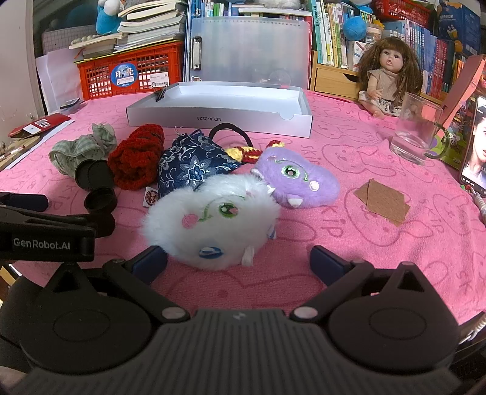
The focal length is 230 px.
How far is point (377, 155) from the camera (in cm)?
28.1
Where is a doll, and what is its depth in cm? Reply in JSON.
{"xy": [383, 79], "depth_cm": 43.7}
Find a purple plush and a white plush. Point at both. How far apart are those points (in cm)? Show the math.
Purple plush: at (298, 179), depth ~ 17.6 cm
White plush: at (213, 219), depth ~ 13.1 cm
Gap in the image plane ~ 6.7 cm
Depth gap = 17.6 - 13.1 = 4.5 cm
Straight-line distance = sqrt(gap in the image plane**2 + depth gap**2) = sqrt(6.7**2 + 4.5**2) = 8.1 cm
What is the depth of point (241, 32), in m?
0.485
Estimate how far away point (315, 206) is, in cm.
18.1
